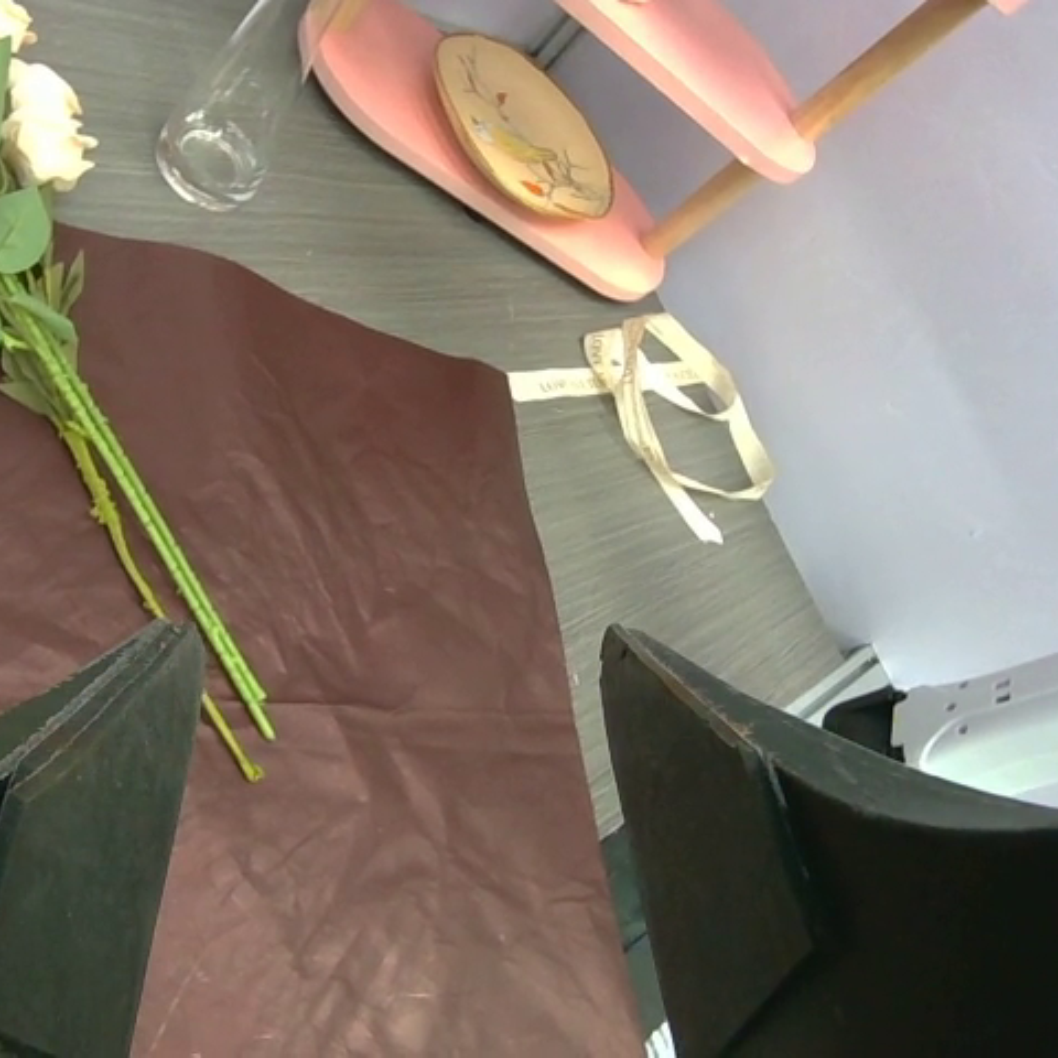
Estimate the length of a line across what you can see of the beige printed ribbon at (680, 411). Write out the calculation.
Real span ≈ 18.3 cm
Endpoints: (635, 318), (722, 497)
Span in pixels = √((722 - 635)² + (497 - 318)²) = 199 px
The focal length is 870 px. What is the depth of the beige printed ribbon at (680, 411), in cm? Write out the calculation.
Distance from the camera = focal length · real span / span in pixels = 870 · 18.3 / 199 = 80.0 cm
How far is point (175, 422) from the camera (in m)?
0.47
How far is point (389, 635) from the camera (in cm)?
50.6
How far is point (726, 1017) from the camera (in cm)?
9.3
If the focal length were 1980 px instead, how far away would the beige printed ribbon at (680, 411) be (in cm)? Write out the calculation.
Distance from the camera = focal length · real span / span in pixels = 1980 · 18.3 / 199 = 182.1 cm
